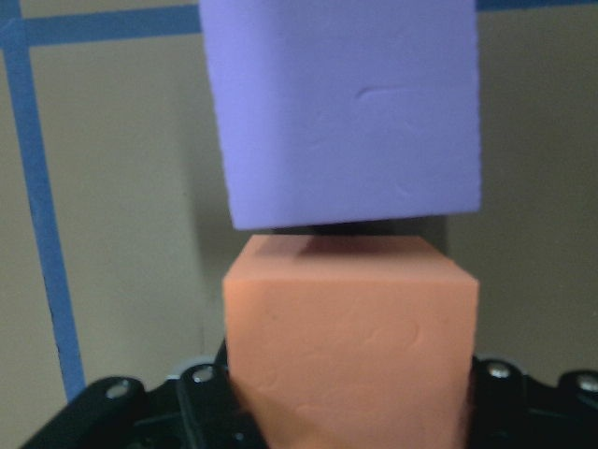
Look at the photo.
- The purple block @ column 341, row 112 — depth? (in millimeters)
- 100 mm
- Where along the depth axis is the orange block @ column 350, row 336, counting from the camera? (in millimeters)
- 105 mm
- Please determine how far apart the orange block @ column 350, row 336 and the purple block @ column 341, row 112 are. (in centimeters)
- 5.3 cm
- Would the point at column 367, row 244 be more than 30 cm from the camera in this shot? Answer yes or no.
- No
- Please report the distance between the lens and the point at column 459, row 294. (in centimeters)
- 10.3 cm
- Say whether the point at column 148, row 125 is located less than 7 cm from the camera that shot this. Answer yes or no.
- No
